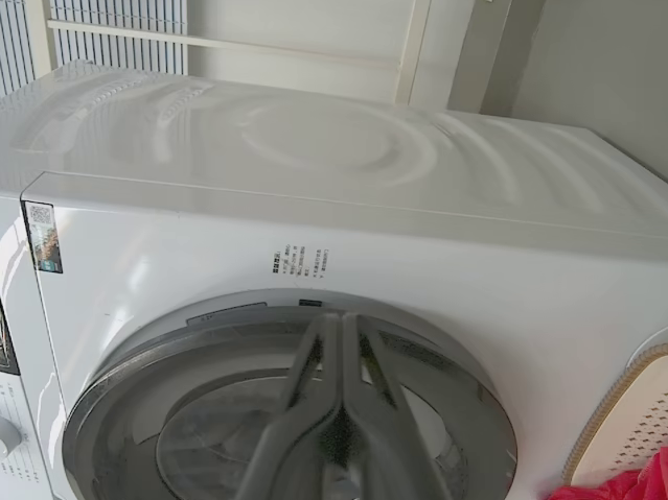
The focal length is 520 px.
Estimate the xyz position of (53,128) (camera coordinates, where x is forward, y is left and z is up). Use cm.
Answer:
(54.4, 29.5, 12.7)

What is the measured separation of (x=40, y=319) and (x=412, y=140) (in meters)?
0.474

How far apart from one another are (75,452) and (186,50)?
43.15 inches

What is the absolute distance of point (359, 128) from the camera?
0.684 meters

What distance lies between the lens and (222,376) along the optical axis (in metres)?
0.487

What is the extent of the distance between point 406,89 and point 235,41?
0.442 meters

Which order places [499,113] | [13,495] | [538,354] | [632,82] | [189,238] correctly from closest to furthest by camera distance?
[189,238]
[538,354]
[13,495]
[632,82]
[499,113]

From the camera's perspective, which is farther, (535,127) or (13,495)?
(535,127)

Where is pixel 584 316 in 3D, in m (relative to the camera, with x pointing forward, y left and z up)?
(0.499, -0.242, -0.065)

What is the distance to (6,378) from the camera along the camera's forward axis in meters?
0.517

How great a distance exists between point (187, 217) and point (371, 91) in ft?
3.448

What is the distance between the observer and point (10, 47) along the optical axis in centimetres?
131.3

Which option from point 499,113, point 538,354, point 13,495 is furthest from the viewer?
point 499,113

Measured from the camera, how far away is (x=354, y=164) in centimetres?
56.9

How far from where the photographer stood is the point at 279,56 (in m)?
1.344

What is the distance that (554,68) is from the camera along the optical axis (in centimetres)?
105.2

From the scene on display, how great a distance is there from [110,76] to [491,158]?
531mm

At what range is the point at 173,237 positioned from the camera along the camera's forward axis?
44.3cm

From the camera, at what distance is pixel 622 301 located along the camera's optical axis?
0.492 metres

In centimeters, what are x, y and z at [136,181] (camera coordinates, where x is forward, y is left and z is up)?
(46.5, 17.8, 6.1)

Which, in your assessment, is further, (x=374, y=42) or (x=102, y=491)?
(x=374, y=42)

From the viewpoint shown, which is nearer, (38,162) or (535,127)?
(38,162)

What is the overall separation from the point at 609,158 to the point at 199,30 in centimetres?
101.6
